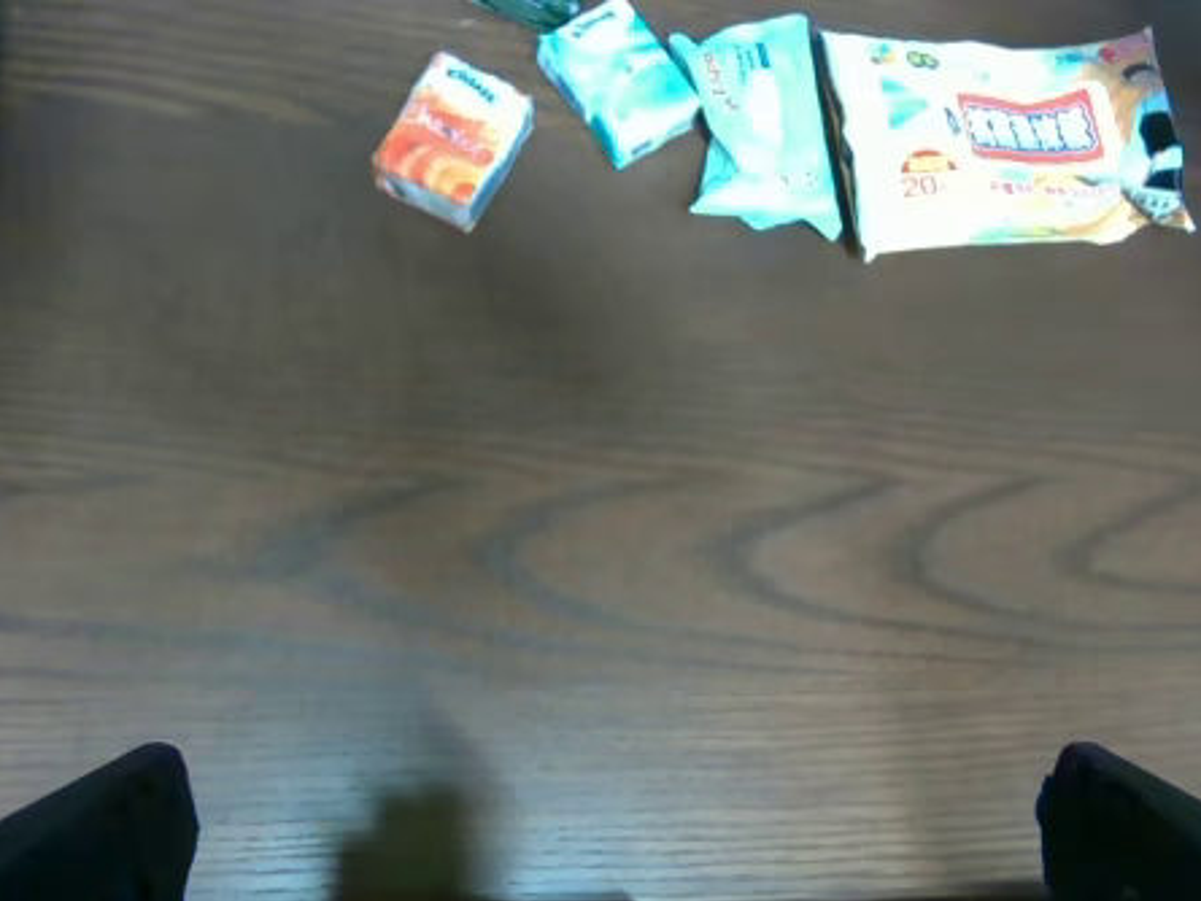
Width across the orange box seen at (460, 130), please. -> roughly 0.057 metres
